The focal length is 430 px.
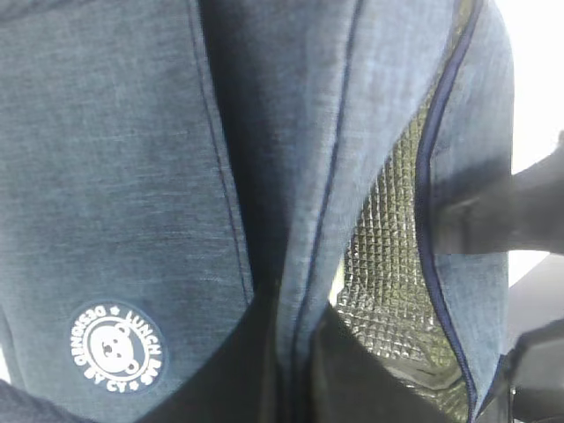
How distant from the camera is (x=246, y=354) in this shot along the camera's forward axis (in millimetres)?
80

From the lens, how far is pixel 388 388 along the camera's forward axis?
0.07 meters

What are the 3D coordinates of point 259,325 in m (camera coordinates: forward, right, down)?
(0.091, -0.005, 0.027)

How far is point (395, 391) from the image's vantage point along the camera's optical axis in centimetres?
6.9

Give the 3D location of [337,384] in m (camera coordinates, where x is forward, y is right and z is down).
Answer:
(0.071, 0.009, 0.030)

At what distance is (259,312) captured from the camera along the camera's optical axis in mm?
97

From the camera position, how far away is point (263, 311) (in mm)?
97

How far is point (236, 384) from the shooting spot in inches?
2.80

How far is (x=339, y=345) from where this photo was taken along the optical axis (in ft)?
0.28

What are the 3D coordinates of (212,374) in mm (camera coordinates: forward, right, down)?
(75, -12, 30)

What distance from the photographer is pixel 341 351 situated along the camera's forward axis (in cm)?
8.2

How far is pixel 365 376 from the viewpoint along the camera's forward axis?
74mm
